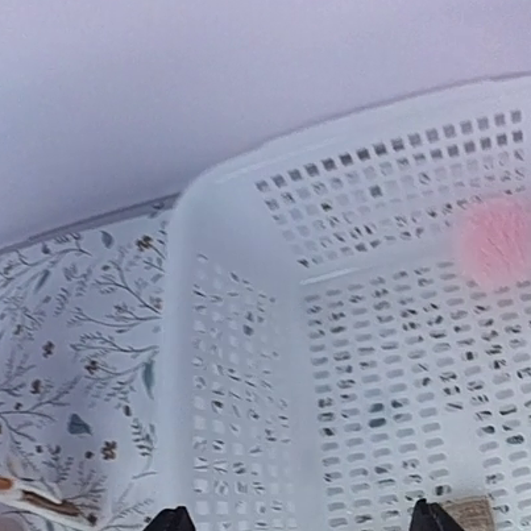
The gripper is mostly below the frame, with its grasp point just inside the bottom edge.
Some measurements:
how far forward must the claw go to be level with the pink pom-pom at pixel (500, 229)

Close to 18.3 cm.

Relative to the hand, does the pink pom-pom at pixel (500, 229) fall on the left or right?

The answer is right.

